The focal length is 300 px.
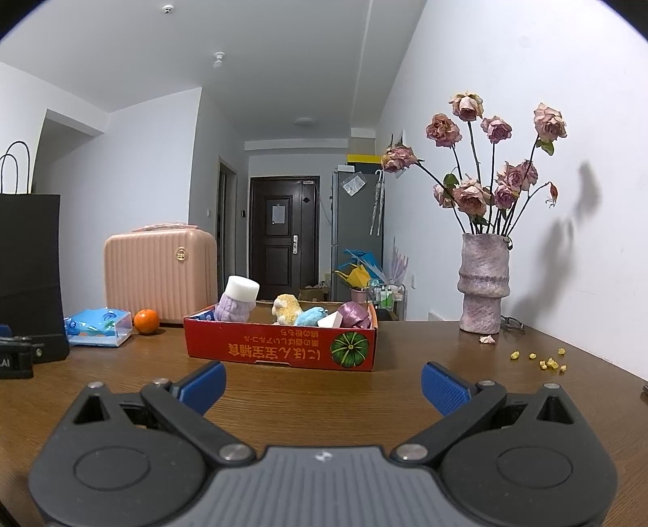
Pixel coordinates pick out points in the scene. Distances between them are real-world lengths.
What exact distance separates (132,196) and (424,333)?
3.225 m

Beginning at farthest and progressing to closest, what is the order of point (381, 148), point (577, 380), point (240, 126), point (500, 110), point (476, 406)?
point (240, 126), point (381, 148), point (500, 110), point (577, 380), point (476, 406)

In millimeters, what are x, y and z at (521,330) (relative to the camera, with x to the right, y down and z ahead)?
(505, 98, 655)

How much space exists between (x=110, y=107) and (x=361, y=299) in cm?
370.1

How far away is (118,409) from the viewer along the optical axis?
0.063 m

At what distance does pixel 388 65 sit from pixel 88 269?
3818mm

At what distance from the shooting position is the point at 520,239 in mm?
766

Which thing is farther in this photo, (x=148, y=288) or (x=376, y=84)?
(x=376, y=84)

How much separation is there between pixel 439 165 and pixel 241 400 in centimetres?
153.5

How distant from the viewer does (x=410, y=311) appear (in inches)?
81.78

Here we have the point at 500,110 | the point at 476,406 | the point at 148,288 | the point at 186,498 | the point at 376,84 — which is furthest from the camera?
the point at 376,84

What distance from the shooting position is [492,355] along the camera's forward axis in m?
0.504

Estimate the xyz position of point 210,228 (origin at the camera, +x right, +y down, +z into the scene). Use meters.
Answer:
(-1.359, -0.756, 3.350)

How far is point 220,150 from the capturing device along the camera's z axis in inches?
133.04

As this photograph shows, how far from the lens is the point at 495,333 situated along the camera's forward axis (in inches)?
25.59

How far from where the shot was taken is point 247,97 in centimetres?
287.9

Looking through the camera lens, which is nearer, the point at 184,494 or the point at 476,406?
the point at 184,494

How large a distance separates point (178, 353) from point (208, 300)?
0.781 feet

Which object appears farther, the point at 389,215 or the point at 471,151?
the point at 389,215

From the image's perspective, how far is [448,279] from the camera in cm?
139.5

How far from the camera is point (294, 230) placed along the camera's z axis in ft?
16.025

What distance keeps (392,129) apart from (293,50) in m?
1.202

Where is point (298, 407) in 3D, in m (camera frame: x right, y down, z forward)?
(-0.032, 0.139, 0.347)
